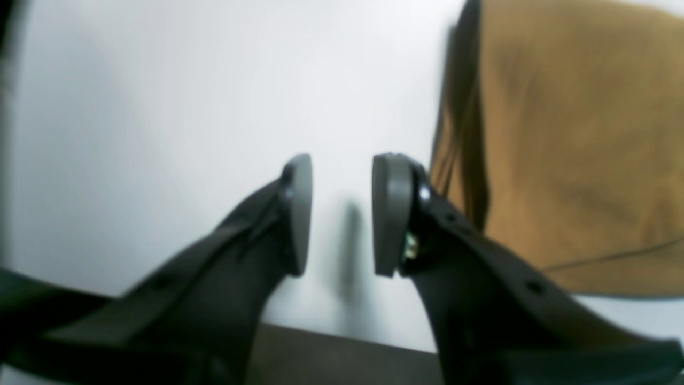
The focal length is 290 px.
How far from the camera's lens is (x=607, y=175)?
0.140 meters

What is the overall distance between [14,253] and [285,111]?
19.3cm

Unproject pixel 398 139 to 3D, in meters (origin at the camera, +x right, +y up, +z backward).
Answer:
(0.025, 0.028, -0.145)

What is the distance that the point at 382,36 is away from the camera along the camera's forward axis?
13.6 cm

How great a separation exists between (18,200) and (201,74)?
0.137 meters

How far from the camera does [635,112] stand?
5.22 inches

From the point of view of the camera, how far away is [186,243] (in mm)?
166

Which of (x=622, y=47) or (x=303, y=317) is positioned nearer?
(x=622, y=47)

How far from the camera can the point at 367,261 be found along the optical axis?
163 millimetres

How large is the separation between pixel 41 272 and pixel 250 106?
171 millimetres

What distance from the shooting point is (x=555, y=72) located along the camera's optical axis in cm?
13.4

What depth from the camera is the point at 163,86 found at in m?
0.147

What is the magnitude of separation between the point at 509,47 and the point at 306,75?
0.095 metres

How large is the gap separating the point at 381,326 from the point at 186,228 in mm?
127

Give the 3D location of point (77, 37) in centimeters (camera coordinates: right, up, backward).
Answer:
(-13.8, 8.1, -14.5)

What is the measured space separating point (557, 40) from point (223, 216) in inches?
7.32

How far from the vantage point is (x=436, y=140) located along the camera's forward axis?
144mm

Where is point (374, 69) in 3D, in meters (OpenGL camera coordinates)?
(0.013, 0.060, -0.139)

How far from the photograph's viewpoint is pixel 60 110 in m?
0.153
